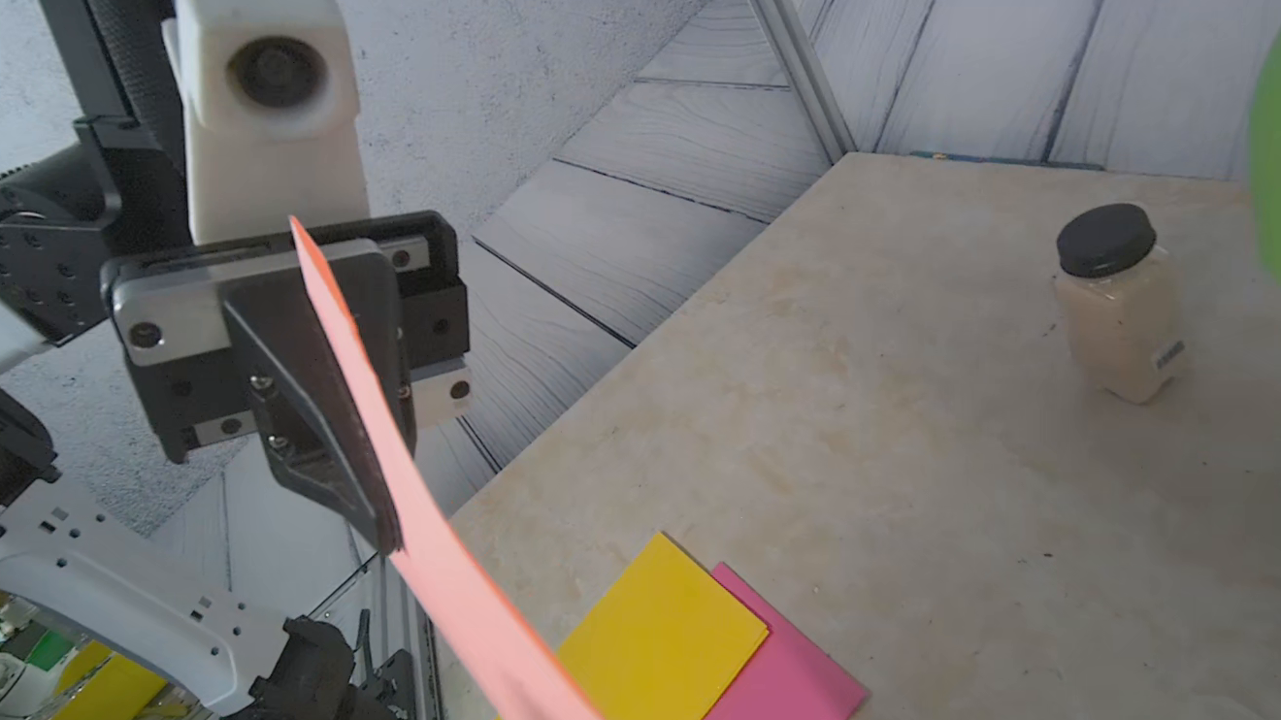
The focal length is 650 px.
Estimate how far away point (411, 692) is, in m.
0.583
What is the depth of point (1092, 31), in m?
0.491
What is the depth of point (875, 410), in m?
0.493
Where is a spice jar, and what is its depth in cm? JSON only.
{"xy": [1117, 285], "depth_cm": 34.5}
